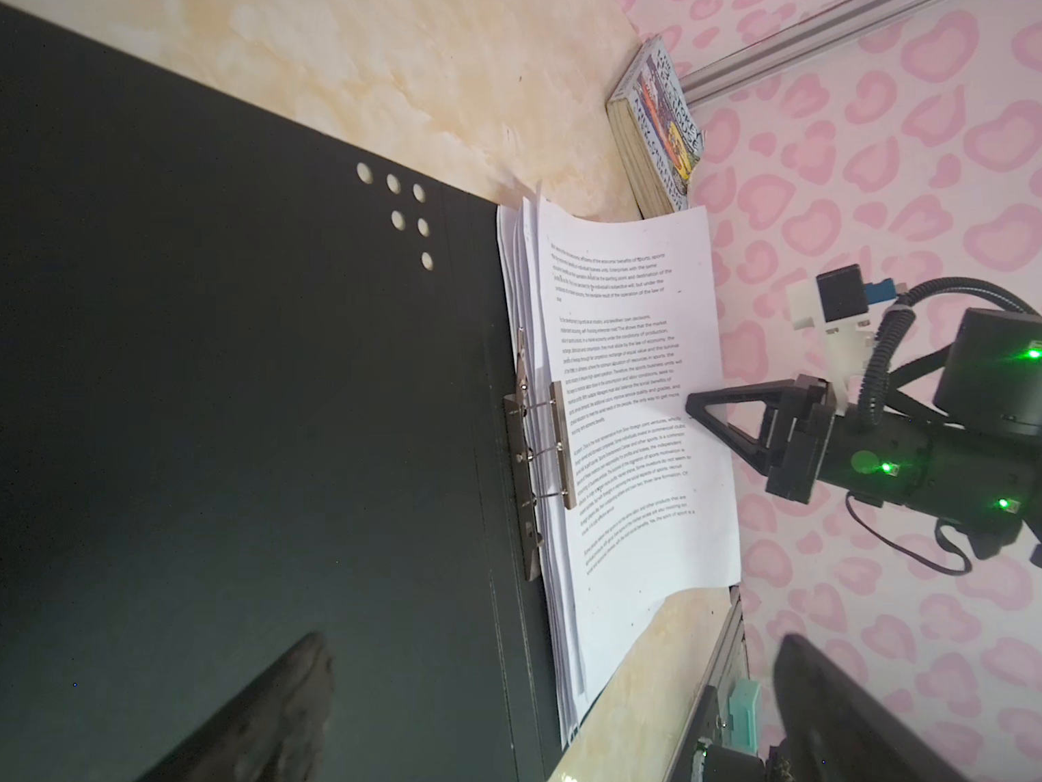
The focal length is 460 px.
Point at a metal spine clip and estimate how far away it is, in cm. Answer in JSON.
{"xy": [518, 405], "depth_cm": 25.9}
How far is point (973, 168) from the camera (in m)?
0.563
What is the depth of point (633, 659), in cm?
37.6
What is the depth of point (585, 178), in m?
0.374
